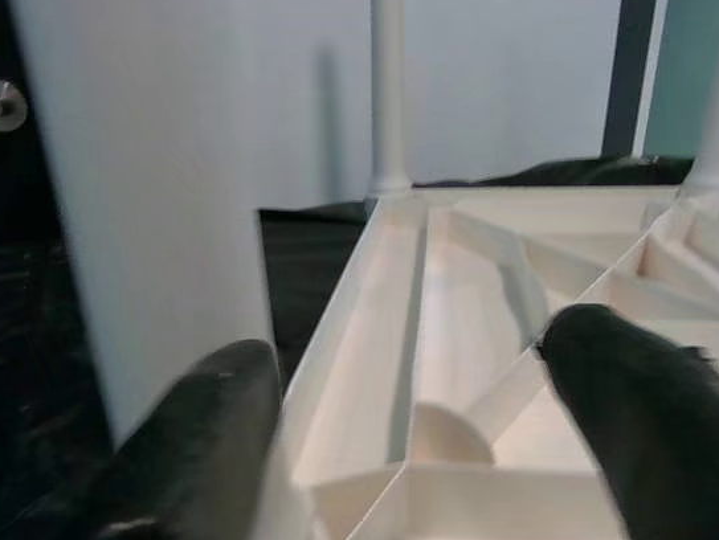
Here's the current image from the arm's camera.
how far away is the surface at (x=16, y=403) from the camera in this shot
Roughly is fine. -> 11 in
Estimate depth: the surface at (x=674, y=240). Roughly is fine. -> 15 in
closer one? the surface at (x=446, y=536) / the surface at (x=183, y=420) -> the surface at (x=183, y=420)
